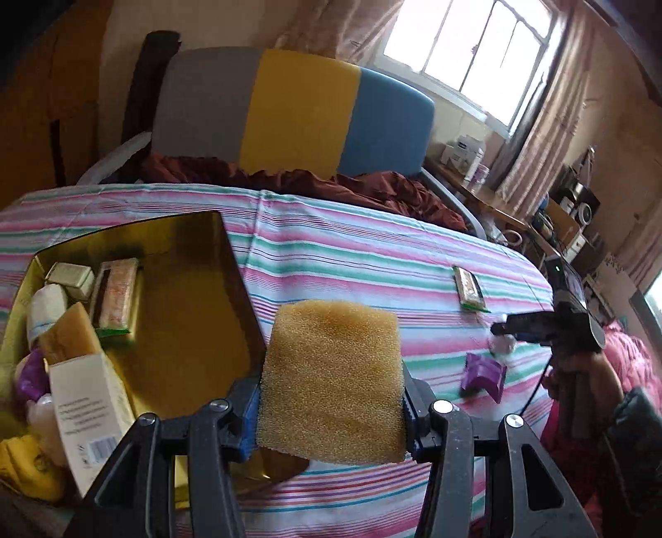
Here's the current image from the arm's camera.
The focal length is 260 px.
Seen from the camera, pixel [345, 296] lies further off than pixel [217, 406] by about 9.1 in.
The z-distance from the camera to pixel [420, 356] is 10.6 in.
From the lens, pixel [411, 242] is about 17.9 in away.
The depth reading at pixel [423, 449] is 2.4 in.
